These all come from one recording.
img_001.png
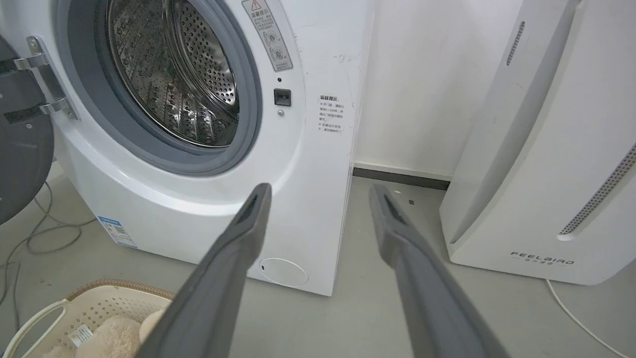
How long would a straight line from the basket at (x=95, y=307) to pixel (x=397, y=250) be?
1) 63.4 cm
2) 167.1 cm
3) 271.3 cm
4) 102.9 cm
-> 1
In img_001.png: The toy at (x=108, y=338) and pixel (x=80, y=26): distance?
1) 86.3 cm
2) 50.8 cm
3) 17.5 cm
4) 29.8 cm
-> 2
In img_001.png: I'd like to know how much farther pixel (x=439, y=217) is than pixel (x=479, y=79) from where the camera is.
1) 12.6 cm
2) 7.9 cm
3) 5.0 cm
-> 1
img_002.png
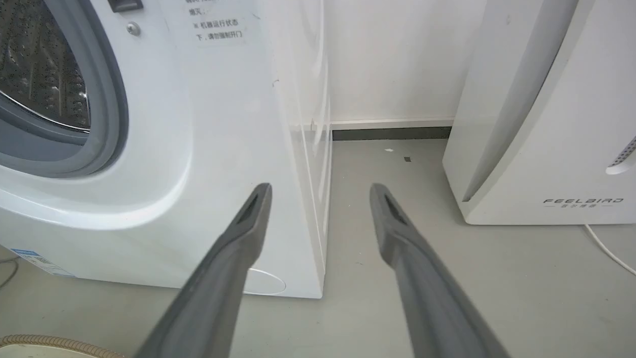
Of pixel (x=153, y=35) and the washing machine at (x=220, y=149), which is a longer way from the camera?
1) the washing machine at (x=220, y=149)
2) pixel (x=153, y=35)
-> 1
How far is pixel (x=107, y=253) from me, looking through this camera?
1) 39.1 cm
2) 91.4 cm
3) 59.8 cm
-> 1
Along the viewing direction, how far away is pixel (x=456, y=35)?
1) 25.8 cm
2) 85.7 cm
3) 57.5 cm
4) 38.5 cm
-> 3
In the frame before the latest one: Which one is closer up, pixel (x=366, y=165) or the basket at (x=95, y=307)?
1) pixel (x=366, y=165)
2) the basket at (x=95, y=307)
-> 2
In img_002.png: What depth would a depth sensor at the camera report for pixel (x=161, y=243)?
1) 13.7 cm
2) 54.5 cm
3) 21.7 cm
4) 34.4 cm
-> 4
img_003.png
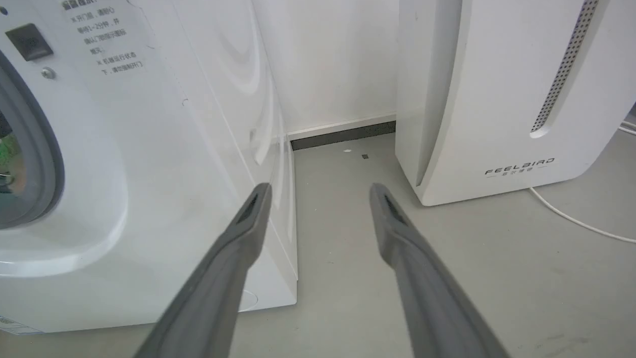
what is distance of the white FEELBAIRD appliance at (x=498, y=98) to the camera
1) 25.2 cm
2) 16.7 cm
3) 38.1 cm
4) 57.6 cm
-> 3
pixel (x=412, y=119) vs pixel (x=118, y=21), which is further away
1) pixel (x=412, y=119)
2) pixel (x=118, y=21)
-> 1
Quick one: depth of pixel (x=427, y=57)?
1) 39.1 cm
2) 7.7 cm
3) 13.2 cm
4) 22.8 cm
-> 1
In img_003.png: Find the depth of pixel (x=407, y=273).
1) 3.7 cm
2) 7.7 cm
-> 2
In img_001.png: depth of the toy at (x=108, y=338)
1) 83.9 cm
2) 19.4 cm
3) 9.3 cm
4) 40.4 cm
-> 4
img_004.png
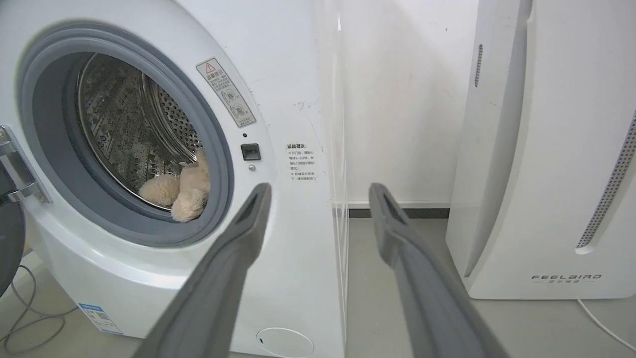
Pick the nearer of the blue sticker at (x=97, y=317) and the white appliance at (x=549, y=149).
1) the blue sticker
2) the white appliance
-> 2
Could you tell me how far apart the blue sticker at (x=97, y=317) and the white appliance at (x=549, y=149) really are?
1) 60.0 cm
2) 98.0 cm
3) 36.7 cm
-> 2
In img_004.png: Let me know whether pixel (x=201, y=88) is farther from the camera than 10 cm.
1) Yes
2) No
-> 1
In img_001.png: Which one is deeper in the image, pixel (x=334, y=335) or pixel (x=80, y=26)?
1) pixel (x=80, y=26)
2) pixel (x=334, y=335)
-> 2
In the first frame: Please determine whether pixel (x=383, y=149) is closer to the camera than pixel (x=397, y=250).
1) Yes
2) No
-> 2
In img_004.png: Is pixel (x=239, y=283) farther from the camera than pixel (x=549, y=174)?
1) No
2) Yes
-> 1
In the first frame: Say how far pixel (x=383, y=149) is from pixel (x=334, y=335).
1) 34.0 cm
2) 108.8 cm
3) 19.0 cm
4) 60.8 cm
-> 4
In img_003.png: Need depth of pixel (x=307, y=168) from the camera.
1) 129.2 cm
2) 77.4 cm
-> 2
